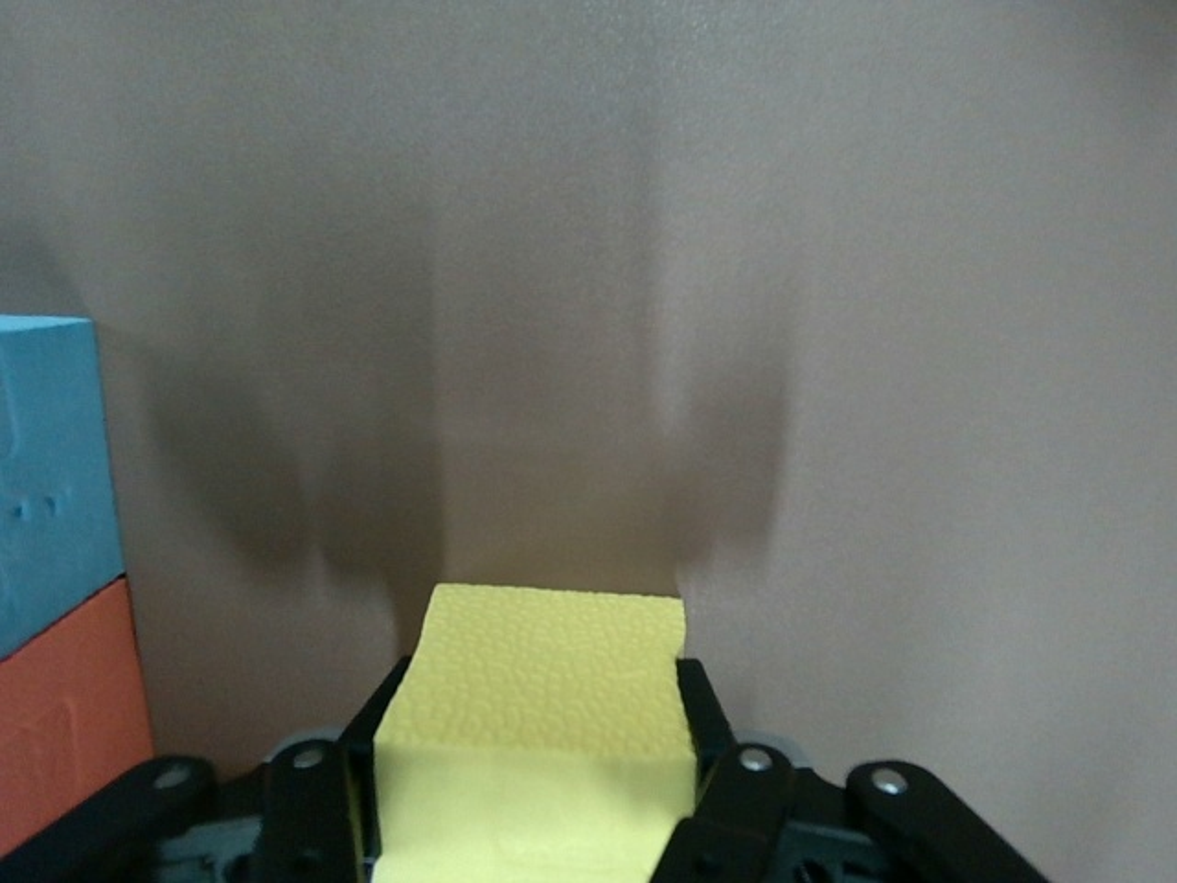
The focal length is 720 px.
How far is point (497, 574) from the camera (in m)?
0.171
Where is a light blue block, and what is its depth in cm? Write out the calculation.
Pixel: (59, 523)
Edge pixels: (61, 319), (61, 615)
Apparent size = 615 − 319 = 296 px
True size ≈ 6.2 cm
Depth = focal length × true size / apparent size = 720 × 6.2 / 296 = 15.1 cm
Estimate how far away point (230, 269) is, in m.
0.152
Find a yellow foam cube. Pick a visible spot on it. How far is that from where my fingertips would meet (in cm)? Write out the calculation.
Where the fingertips would meet: pixel (549, 719), depth ≈ 16.4 cm
Yellow foam cube: pixel (537, 755), depth ≈ 11.7 cm
Ahead = object depth − fingertip depth = 11.7 − 16.4 = -4.7 cm
Right of the fingertips ≈ 0.1 cm
Down from the fingertips ≈ -1.2 cm
Distance = √(ahead² + right² + down²) = √((-4.7)² + 0.1² + (-1.2)²) = 4.9 cm
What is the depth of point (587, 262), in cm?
15.3
